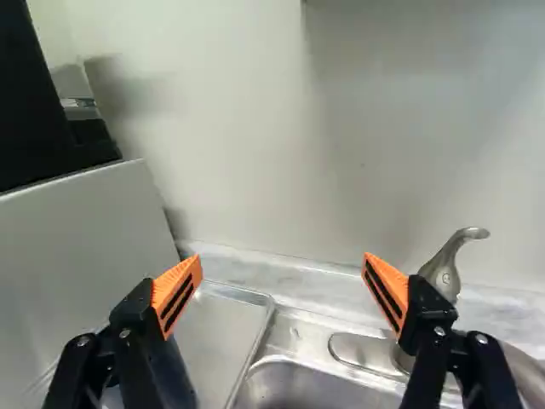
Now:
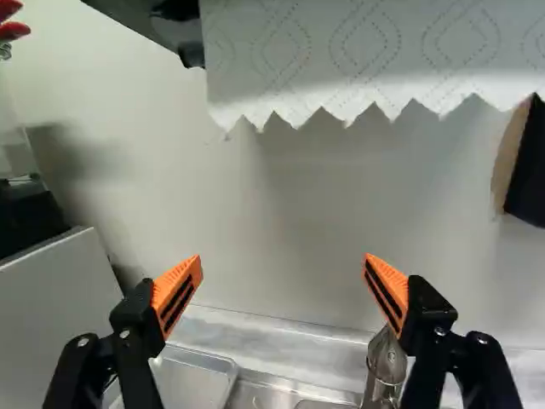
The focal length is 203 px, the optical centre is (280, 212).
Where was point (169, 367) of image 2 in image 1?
[209, 299]
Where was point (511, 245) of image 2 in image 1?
out of view
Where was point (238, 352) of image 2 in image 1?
[275, 289]
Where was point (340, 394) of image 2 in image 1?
[370, 329]
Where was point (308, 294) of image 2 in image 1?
[349, 235]
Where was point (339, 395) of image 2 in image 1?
[369, 330]
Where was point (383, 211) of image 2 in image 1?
[444, 143]
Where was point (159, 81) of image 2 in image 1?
[217, 2]
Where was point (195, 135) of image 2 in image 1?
[250, 61]
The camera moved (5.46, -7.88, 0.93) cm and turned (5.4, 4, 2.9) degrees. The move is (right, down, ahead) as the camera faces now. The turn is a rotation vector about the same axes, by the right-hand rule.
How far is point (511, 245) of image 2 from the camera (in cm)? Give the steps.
Same point in image 1: out of view, so can't triangulate
Estimated depth ≈ 27.1 cm
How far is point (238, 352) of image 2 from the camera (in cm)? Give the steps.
Same point in image 1: (275, 289)
Lens distortion: small
With the camera's turn undone = (275, 289) rotated by (-5.4, -4, -2.9) degrees = (265, 313)
Shift in y = 313 - 352 = -39 px
Pixels from centre = 313 - 212 = 101 px
Depth = (focal length × move down - pixels from centre × move ahead) / shift = (203 × (-7.88) - 101 × 0.93) / (-39) = (-1599.64 - 93.93) / (-39) = -1693.57 / (-39) = 43.4 cm
